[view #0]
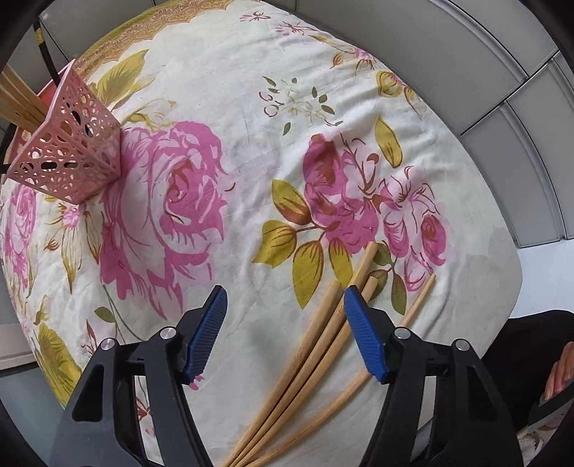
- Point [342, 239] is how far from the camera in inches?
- Roughly 6.0 inches
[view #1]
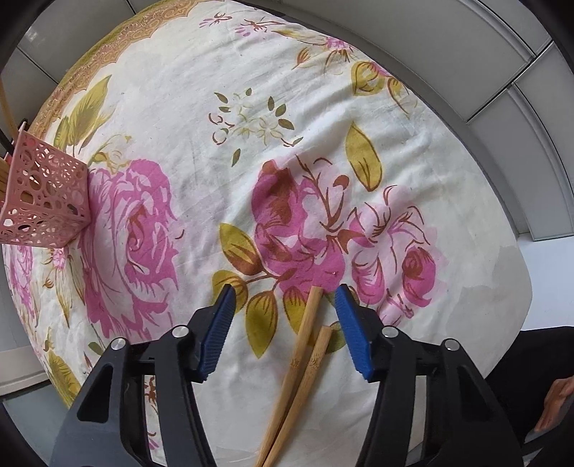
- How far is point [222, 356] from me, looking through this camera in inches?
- Roughly 5.1 inches
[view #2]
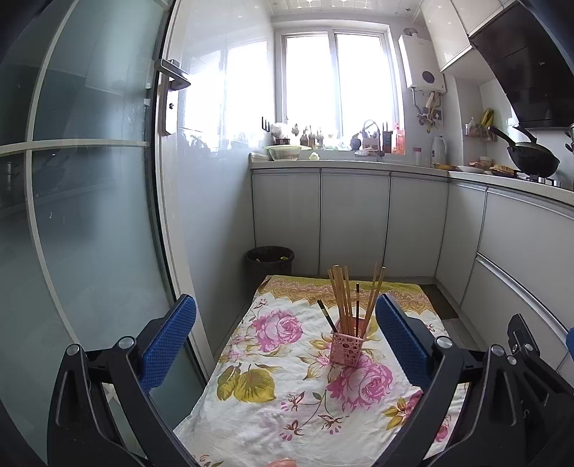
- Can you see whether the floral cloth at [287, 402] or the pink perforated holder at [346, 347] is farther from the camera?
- The pink perforated holder
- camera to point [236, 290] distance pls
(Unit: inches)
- Roughly 43.2 inches
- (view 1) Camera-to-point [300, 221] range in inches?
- Roughly 5.4 inches
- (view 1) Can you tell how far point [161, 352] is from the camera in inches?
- Roughly 2.4 inches
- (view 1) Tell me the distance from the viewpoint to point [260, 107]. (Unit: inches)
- Roughly 5.8 inches
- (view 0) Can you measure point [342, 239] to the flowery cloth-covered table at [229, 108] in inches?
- Roughly 5.7 inches
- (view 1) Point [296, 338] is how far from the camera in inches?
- Roughly 5.1 inches
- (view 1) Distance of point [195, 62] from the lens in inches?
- Roughly 6.2 inches
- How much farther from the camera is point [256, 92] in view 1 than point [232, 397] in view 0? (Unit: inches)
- 0.9 inches
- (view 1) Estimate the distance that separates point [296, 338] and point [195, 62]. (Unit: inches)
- Roughly 10.2 inches
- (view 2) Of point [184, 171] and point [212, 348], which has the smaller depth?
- Point [184, 171]
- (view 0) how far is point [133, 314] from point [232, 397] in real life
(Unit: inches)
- Roughly 3.9 inches
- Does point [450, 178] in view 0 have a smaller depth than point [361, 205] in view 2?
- Yes
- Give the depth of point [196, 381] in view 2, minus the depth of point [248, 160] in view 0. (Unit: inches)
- 13.0 inches
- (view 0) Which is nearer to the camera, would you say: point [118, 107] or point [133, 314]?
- Point [133, 314]
